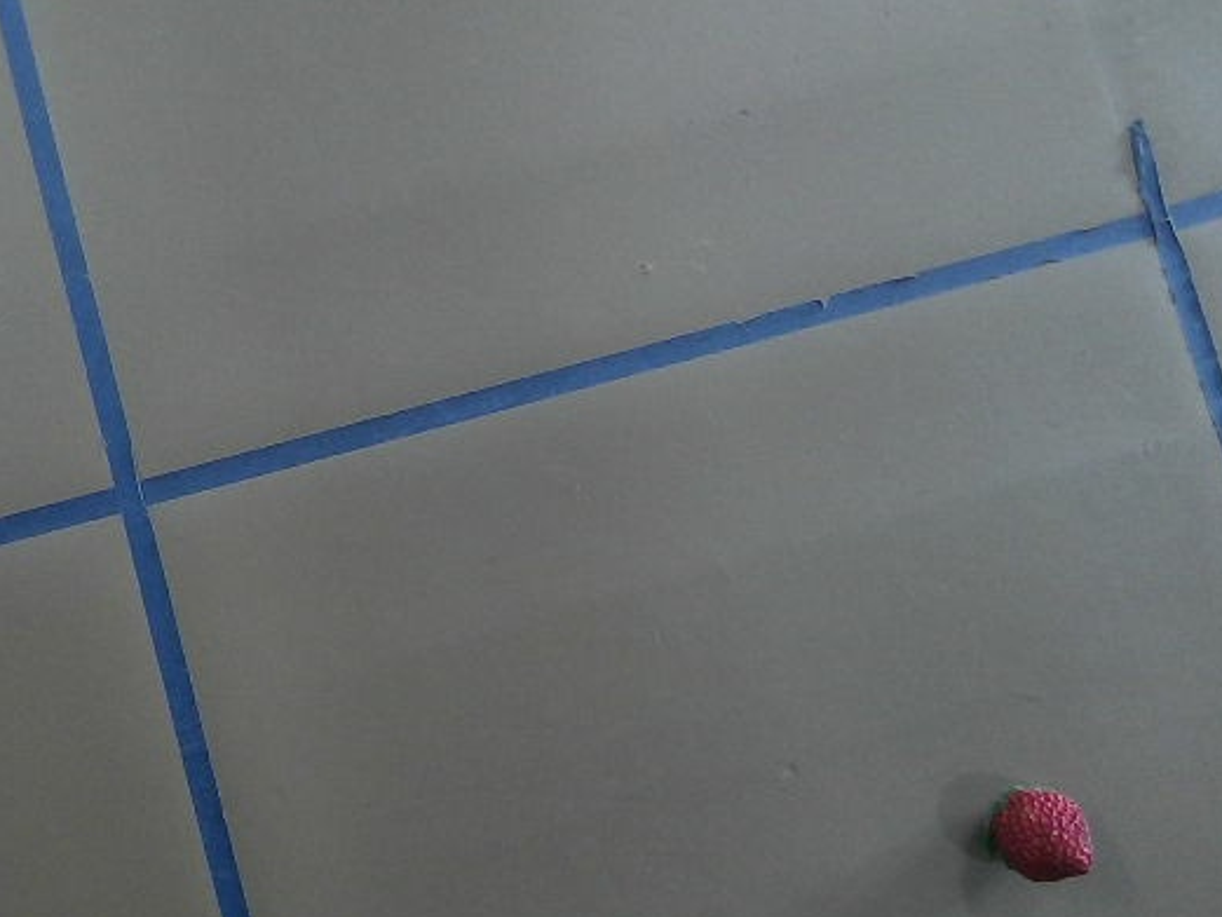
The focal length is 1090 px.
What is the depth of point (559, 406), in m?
0.403
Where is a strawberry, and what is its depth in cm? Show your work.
Position in the image: (1037, 831)
Edge pixels: (1041, 789), (1041, 880)
Span in pixels = 880 − 789 = 91 px
True span ≈ 3.1 cm
Distance from the camera = focal length × true span ÷ span in pixels = 1090 × 3.1 ÷ 91 = 37.1 cm
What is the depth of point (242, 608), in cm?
39.6
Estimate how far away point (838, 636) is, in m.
0.398
